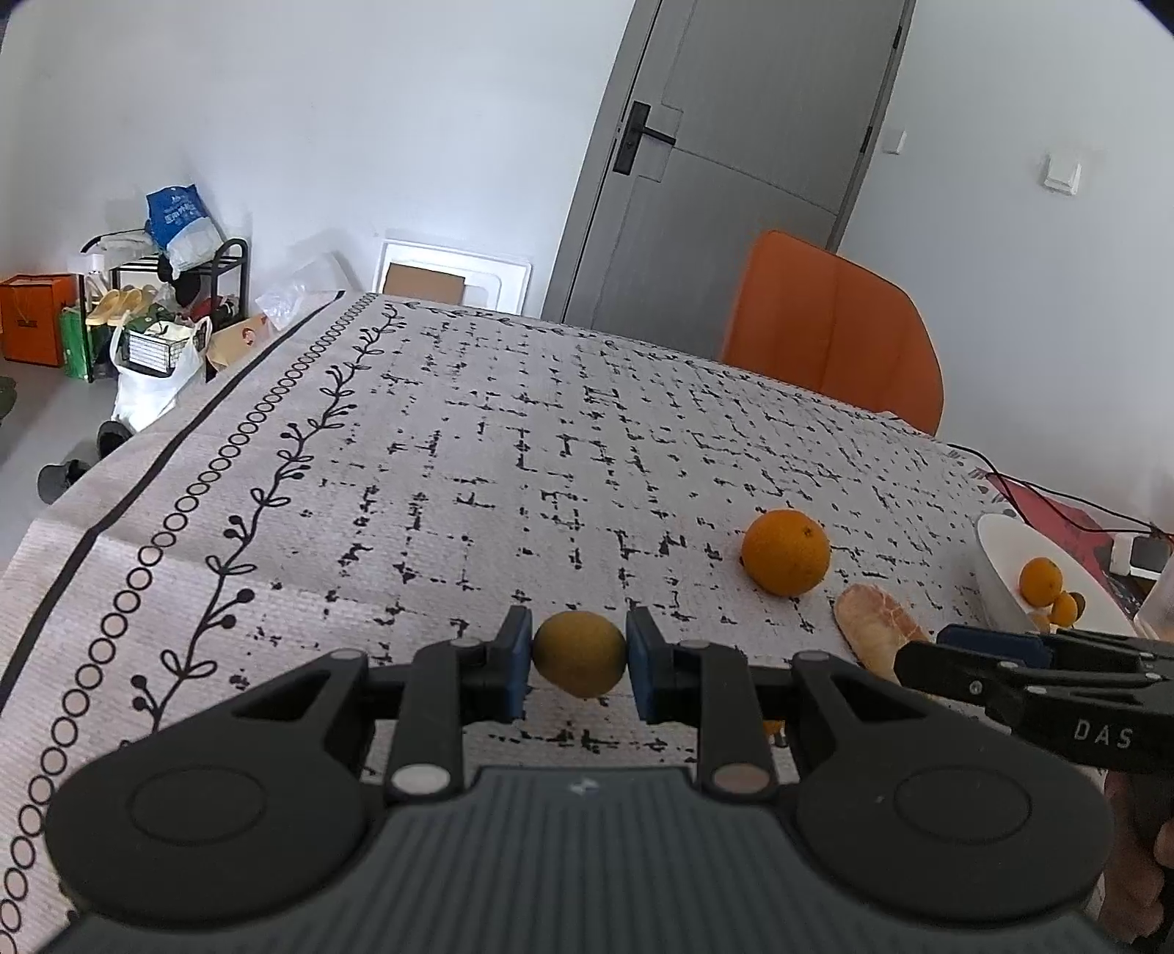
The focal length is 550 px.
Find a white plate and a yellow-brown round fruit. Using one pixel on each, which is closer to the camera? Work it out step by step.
White plate: pixel (1009, 541), depth ≈ 31.9 cm
Yellow-brown round fruit: pixel (580, 650), depth ≈ 12.8 cm
Comparison: 12.8 < 31.9
Answer: yellow-brown round fruit
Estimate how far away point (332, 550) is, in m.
0.187
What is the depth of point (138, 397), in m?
1.128
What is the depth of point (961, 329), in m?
1.047
